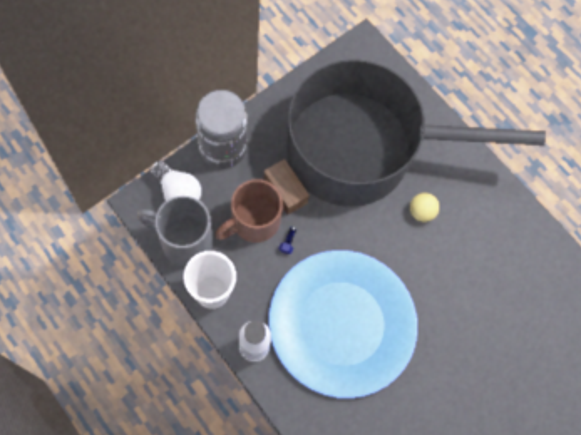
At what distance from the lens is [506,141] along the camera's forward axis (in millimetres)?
1318

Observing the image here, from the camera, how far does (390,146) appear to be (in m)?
1.444

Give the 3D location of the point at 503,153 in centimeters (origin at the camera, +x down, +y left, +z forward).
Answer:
(-16.5, -53.6, 233.8)

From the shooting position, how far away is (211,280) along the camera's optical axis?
4.481 ft

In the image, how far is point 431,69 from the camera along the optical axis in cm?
239.9

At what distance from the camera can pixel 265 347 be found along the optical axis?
1.255 metres

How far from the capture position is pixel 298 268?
4.487 ft

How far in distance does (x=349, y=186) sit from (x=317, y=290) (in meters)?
0.168

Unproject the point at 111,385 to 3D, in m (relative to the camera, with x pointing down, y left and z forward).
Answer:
(0.394, 0.420, 2.118)

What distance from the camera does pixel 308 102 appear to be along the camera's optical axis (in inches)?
56.82

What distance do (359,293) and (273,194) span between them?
19.4 centimetres

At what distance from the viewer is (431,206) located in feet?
4.521

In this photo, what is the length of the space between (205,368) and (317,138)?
0.883 metres

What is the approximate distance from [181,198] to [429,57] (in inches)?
50.99
